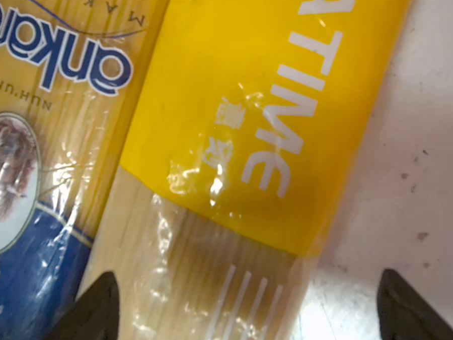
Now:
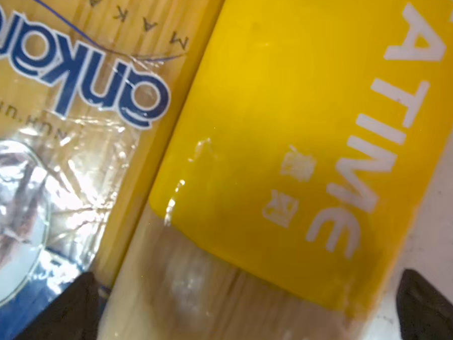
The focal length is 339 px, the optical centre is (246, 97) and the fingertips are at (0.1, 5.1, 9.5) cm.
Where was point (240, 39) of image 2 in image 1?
[183, 12]
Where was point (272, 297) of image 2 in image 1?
[219, 236]
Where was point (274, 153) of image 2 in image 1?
[209, 105]
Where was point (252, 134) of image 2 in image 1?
[192, 91]
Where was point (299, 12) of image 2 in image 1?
out of view
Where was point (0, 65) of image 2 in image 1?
[0, 52]
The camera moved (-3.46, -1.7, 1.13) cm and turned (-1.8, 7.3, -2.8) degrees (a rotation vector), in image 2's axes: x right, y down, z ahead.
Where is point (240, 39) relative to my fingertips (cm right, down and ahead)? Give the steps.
Match in image 1: (183, 12)
Lens distortion: small
Corrected for the turn = (183, 12) rotated by (1.8, -7.3, 2.8) degrees = (141, -7)
Parallax in x = 141 - 240 = -99 px
Pixels from centre = 141 - 246 = -105 px
Depth = (focal length × move right - pixels from centre × move ahead) / parallax = (339 × (-3.46) - (-105) × 1.13) / (-99) = (-1172.94 - (-118.65)) / (-99) = -1054.29 / (-99) = 10.6 cm
Right of the camera = (x - centre x) × depth / focal length = (240 - 246) × 10.6 / 339 = -0.2 cm
Down from the camera = (y - centre y) × depth / focal length = (39 - 97) × 10.6 / 339 = -1.8 cm
Offset = (right, down, depth) - fingertips = (-0.2, -1.8, 10.6) - (0.1, 5.1, 9.5) = (-0.3, -6.9, 1.1) cm
Would closing now pinch that exact spot? no
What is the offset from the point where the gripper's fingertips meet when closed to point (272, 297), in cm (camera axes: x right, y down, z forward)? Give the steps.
Match in image 1: (219, 236)
Lens distortion: small
Corrected for the turn = (219, 236) rotated by (1.8, -7.3, 2.8) degrees = (169, 224)
Parallax in x = 169 - 272 = -103 px
Pixels from centre = 169 - 246 = -77 px
Depth = (focal length × move right - pixels from centre × move ahead) / parallax = (339 × (-3.46) - (-77) × 1.13) / (-103) = (-1172.94 - (-87.01)) / (-103) = -1085.93 / (-103) = 10.5 cm
Right of the camera ≈ 0.8 cm
Down from the camera ≈ 5.8 cm
Offset = (right, down, depth) - fingertips = (0.8, 5.8, 10.5) - (0.1, 5.1, 9.5) = (0.7, 0.7, 1.0) cm
Would closing now pinch that exact spot? maybe
